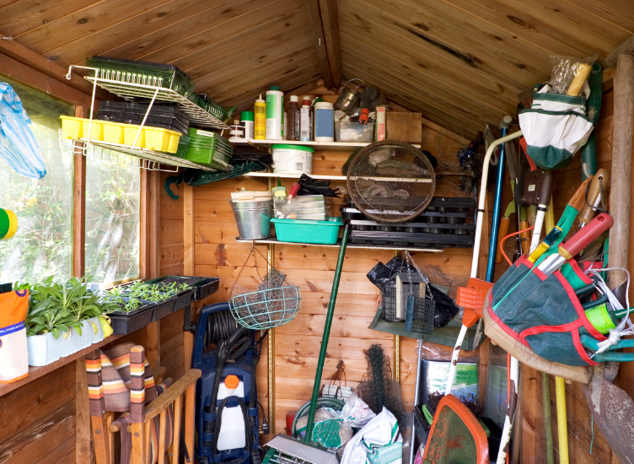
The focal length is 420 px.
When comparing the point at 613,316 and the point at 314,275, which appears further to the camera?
the point at 314,275

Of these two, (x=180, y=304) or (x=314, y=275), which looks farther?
(x=314, y=275)

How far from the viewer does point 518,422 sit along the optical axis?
2125mm

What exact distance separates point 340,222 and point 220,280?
39.0 inches

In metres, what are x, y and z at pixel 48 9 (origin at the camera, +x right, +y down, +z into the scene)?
(-0.80, -0.66, 1.25)

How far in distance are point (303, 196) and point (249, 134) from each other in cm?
49

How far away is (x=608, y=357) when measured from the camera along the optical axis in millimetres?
1096

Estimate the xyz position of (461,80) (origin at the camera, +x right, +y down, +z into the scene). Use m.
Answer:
(0.64, -0.67, 1.85)

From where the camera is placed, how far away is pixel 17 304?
3.68 feet

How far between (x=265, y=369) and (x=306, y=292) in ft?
1.96

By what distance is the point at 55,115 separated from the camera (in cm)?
159

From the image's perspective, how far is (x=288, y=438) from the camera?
2326 mm

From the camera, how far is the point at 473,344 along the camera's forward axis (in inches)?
82.4

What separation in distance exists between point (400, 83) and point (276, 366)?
194 cm

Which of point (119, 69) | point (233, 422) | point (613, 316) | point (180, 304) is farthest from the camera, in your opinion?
point (233, 422)

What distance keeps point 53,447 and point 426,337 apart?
1813mm

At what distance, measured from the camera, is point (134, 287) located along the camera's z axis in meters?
1.89

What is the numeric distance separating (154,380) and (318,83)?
1.99 m

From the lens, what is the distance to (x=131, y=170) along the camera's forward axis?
217 cm

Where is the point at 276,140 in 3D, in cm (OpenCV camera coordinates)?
(-23, -52, 238)

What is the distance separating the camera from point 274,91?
2408 mm

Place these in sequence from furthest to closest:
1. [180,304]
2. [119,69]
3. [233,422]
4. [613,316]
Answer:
[233,422] → [180,304] → [119,69] → [613,316]

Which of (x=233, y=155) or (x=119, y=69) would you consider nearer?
(x=119, y=69)
